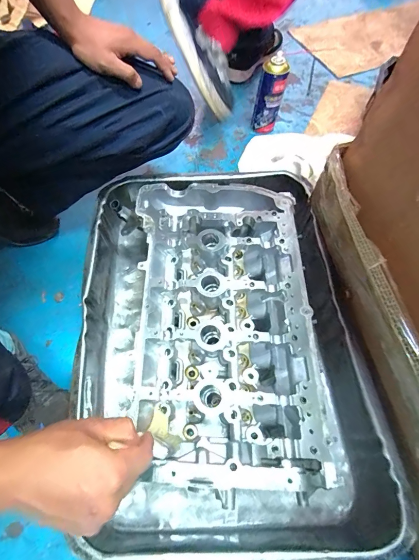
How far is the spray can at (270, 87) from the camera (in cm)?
78.7
